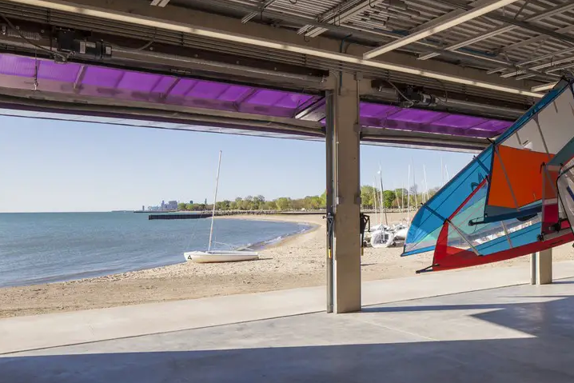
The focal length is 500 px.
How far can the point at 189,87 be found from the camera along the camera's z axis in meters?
6.24

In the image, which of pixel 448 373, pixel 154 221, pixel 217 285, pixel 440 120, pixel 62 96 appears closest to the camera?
pixel 448 373

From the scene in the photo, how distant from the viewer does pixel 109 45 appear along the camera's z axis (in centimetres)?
509

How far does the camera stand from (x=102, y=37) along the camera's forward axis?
5.23 m

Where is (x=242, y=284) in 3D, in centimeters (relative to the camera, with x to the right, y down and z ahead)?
(-128, 269, 1438)

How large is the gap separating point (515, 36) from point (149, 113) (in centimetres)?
463

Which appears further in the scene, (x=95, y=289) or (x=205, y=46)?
(x=95, y=289)

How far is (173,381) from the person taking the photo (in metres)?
4.06

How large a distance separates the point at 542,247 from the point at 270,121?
13.1ft

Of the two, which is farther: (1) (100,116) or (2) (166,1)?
(1) (100,116)

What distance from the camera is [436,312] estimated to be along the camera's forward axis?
6.67 metres

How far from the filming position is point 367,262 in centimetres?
1791

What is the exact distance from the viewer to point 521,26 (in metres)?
5.33

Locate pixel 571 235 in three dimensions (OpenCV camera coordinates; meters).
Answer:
(2.18, 0.34, 3.73)

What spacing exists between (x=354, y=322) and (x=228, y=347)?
1.75 meters

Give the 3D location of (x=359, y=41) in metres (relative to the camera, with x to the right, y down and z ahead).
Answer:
(0.94, -1.94, 6.43)

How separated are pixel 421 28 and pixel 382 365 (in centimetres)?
343

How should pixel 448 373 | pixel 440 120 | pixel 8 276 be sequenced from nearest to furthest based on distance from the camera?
1. pixel 448 373
2. pixel 440 120
3. pixel 8 276

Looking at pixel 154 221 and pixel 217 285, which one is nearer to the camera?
pixel 217 285

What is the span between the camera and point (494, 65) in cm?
713

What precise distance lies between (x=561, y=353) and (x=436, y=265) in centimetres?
184

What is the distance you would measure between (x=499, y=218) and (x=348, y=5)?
2.50m

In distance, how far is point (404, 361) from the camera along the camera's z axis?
14.9ft
